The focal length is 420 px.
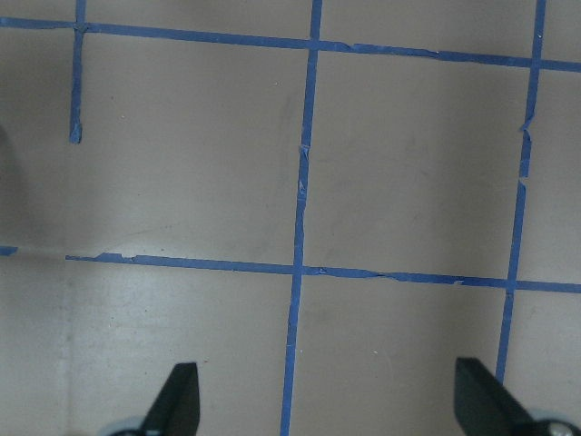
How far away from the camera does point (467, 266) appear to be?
0.46m

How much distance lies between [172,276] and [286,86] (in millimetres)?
236

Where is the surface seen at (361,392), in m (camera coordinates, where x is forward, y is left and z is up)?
(0.469, -0.073, -0.199)

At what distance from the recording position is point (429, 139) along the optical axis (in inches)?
17.58

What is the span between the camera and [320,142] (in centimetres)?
44.4

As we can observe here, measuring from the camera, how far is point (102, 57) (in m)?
0.43

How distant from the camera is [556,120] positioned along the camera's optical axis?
17.63 inches

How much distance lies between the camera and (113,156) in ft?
1.45

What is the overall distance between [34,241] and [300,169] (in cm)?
29.3

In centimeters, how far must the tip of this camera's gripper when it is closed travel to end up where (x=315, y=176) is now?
30.5

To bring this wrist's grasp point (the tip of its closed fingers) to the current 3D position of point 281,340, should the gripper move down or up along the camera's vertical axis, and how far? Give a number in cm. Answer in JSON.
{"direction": "down", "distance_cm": 7.7}

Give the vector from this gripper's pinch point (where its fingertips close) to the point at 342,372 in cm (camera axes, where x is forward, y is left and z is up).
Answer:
(30.7, -4.1, -11.5)

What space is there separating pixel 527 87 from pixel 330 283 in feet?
0.97

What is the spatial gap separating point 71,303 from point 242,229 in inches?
7.98

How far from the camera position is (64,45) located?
0.43 m

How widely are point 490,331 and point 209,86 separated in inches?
15.98

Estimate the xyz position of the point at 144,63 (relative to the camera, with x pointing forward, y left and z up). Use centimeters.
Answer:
(43.3, 15.6, 15.7)

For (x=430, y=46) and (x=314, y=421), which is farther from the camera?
(x=314, y=421)

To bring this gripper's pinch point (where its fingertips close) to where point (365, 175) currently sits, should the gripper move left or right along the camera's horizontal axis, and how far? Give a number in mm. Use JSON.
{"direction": "right", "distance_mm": 63}

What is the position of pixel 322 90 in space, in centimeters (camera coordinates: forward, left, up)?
(43.9, -2.8, 13.1)

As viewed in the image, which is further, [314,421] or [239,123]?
[314,421]

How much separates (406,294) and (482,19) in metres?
0.30

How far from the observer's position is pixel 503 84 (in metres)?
0.44

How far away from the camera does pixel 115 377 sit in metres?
0.46
